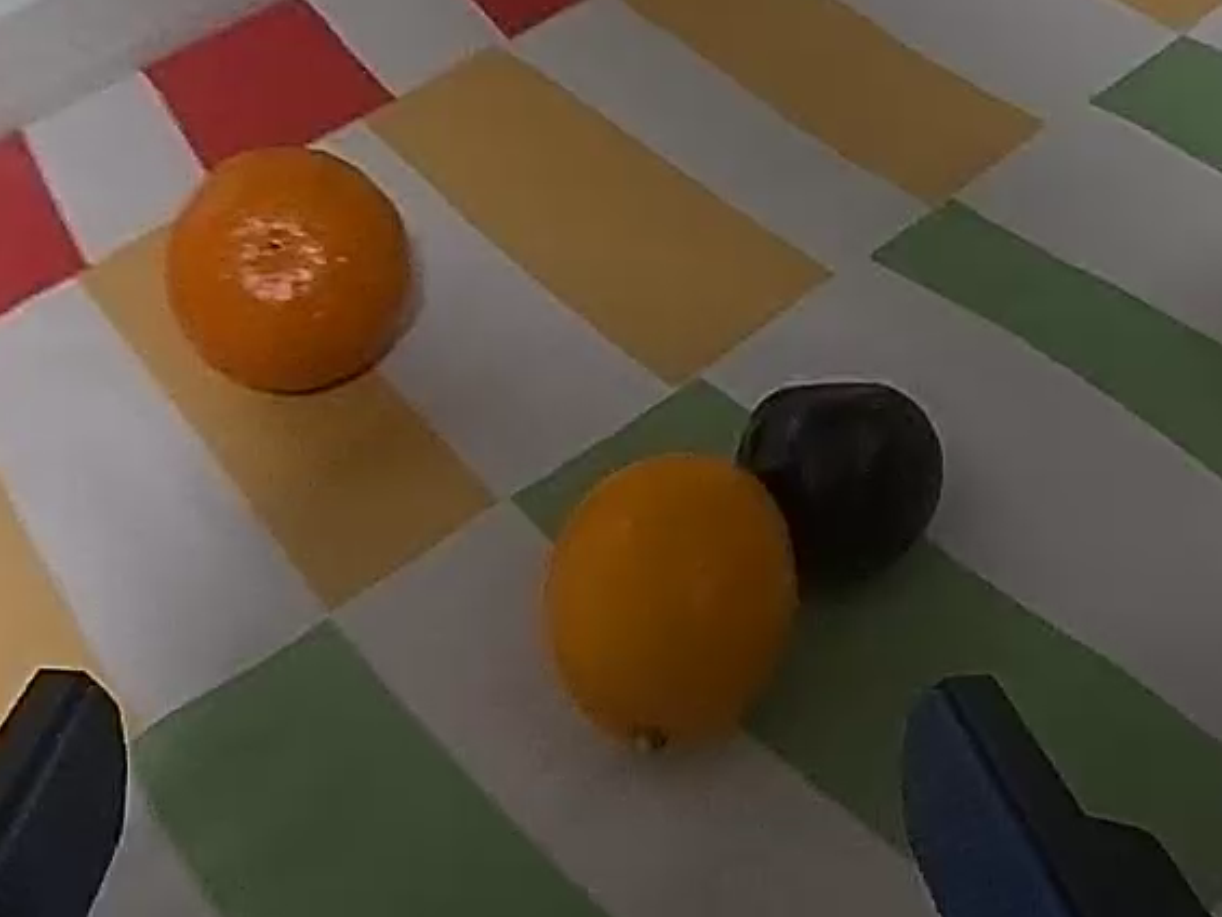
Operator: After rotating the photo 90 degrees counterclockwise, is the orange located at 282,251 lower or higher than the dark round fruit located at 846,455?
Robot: lower
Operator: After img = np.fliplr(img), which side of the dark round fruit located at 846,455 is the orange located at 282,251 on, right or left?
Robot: right
